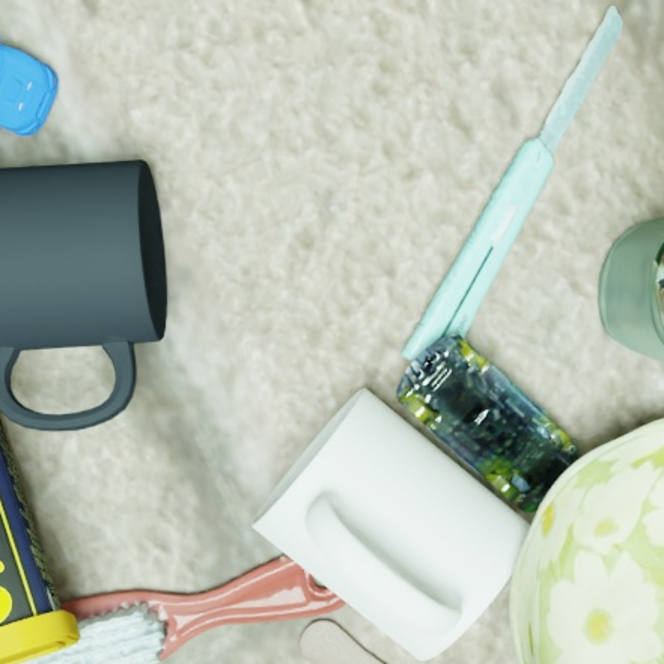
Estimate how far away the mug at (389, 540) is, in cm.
55.6
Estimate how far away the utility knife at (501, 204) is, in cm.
57.8
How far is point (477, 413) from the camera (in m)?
0.576
